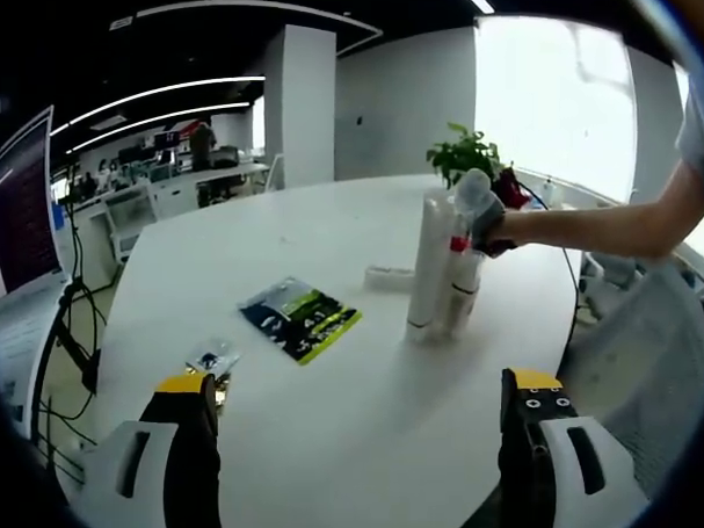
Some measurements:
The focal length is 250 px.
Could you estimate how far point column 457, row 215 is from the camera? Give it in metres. 0.253 m from the camera.
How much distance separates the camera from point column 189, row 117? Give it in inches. Somewhere near 156.4 in.
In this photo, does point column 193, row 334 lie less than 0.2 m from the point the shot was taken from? no
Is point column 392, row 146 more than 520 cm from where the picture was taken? no
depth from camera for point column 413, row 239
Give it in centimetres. Depth: 59.2 cm.
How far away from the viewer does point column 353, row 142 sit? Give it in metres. 3.373 m, roughly.
